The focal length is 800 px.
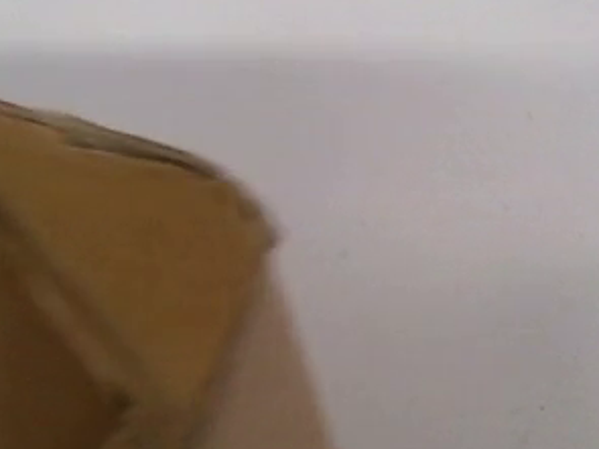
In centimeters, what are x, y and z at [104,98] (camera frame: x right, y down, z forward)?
(-5.8, -3.7, 24.5)

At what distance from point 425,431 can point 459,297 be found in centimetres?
3.5

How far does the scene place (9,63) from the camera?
0.258 meters

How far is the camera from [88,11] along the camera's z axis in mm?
263

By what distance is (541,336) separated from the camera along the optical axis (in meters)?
0.187

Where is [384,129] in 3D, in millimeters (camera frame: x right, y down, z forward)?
(24, -26, 222)

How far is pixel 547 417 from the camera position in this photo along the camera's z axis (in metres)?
0.177

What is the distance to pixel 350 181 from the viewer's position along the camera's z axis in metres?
0.216

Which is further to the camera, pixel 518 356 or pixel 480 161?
pixel 480 161

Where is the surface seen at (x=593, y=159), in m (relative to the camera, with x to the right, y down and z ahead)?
(0.077, -0.017, 0.206)

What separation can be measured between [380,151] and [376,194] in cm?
1.3

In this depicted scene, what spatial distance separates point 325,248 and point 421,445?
0.188ft

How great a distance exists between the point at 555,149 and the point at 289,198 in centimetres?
7.2

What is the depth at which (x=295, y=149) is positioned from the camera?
0.736ft

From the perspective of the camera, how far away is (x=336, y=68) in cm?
23.5

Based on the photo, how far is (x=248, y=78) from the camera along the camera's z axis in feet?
0.785

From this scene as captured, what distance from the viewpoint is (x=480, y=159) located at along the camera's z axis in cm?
21.3

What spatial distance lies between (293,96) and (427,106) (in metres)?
0.039

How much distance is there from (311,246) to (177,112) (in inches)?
2.42
